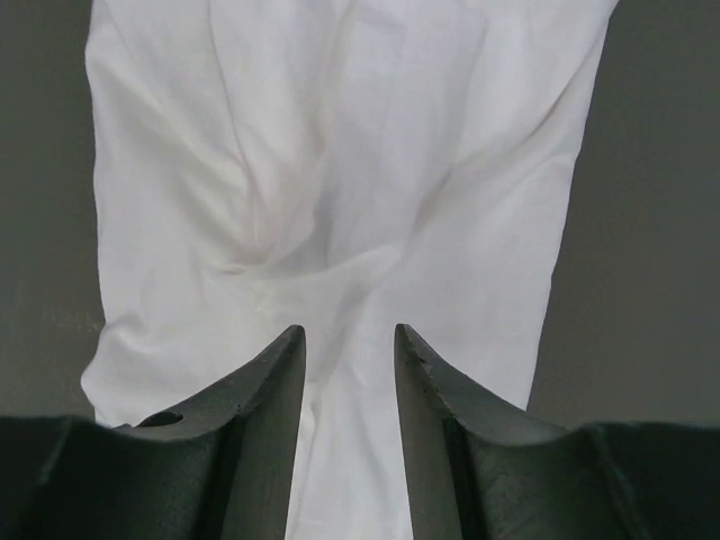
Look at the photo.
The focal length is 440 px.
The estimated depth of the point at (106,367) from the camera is 19.9 cm.
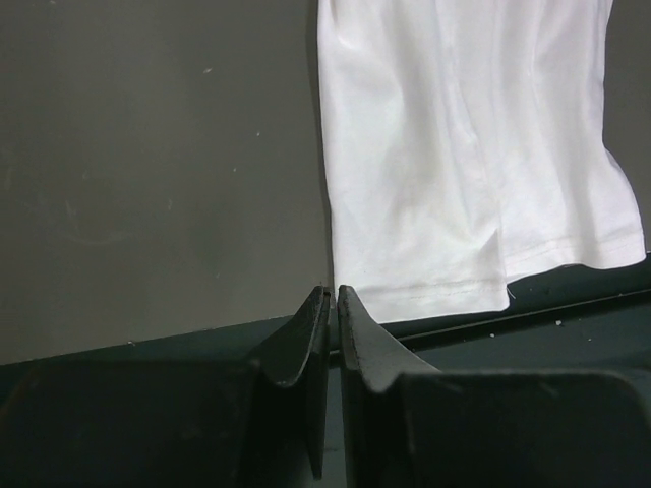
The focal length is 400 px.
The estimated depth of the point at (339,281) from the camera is 24.2 cm.
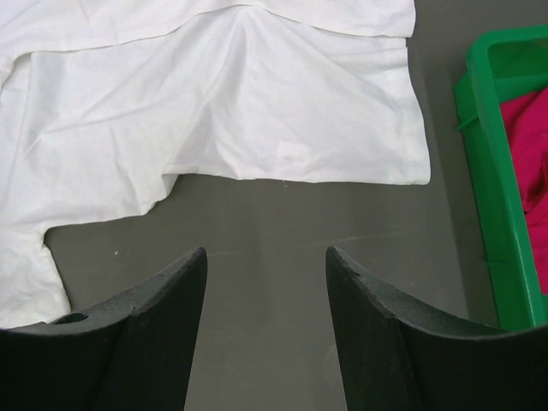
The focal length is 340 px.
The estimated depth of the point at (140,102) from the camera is 32.5 cm.
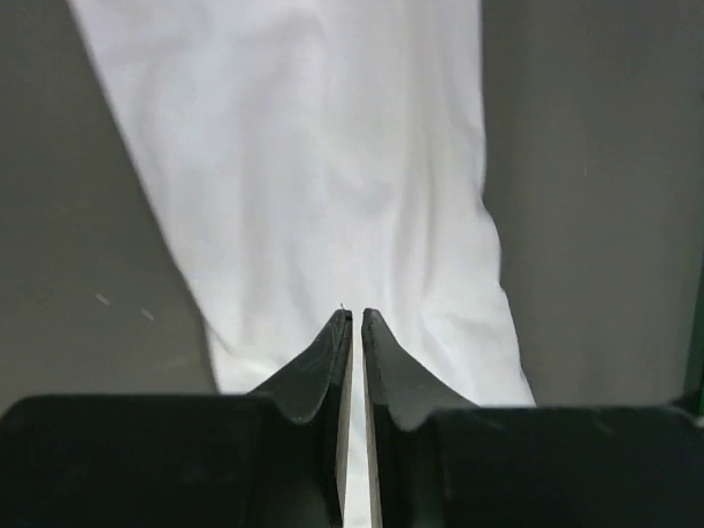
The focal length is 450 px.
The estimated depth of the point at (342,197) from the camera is 24.2 cm.
